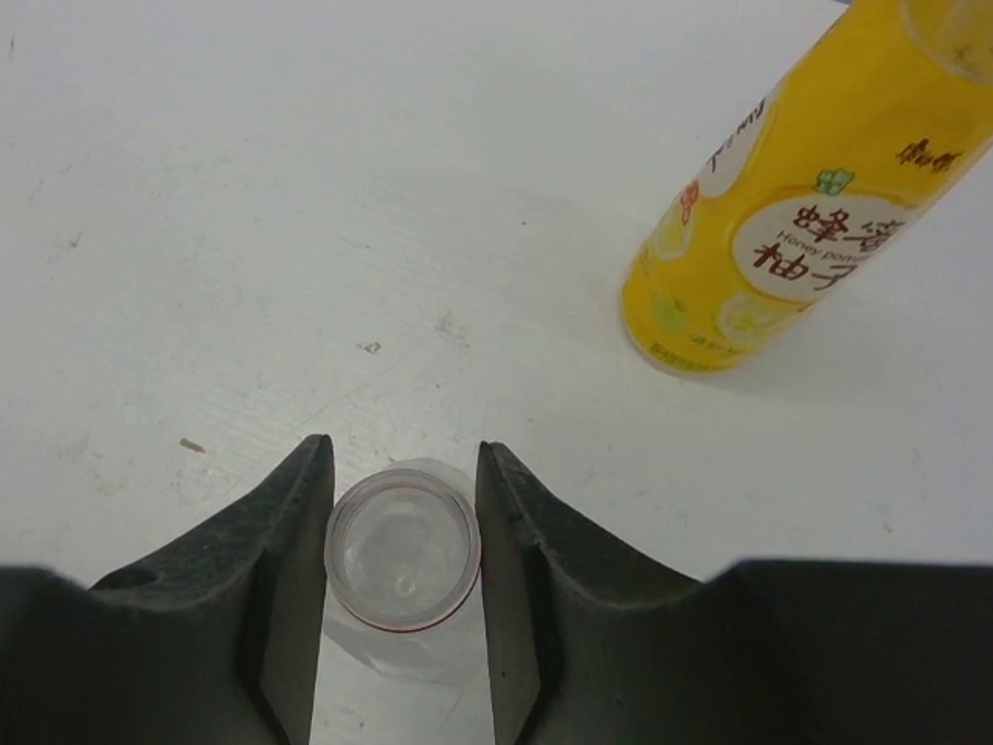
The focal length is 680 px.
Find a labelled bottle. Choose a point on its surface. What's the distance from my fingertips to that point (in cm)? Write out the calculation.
Where the fingertips would meet: at (404, 454), depth ≈ 14.9 cm
Labelled bottle: at (851, 148), depth ≈ 17.2 cm
Forward = object depth - fingertip depth = 17.2 - 14.9 = 2.3 cm
Right of the fingertips ≈ 11.5 cm
Down from the fingertips ≈ -7.6 cm
Distance = sqrt(forward^2 + right^2 + down^2) = sqrt(2.3^2 + 11.5^2 + (-7.6)^2) = 14.0 cm
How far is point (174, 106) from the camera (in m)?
0.360
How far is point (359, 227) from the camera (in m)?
0.336
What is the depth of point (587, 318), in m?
0.319
